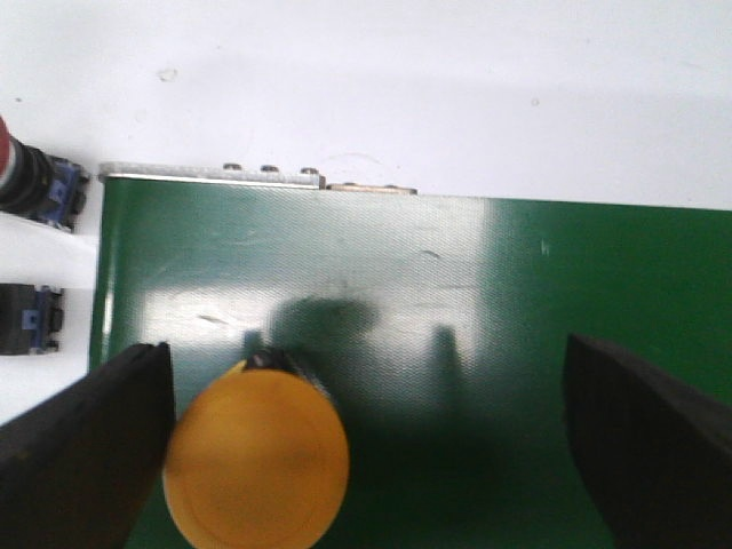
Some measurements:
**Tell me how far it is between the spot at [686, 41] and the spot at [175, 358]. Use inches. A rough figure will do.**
About 11 in

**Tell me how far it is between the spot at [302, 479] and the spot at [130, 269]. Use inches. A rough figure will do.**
About 5 in

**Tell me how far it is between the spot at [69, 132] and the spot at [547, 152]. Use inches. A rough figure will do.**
About 9 in

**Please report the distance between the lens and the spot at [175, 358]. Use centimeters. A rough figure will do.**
About 19 cm

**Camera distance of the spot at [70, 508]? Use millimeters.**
About 70 mm

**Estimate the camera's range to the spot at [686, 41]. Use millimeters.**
About 292 mm

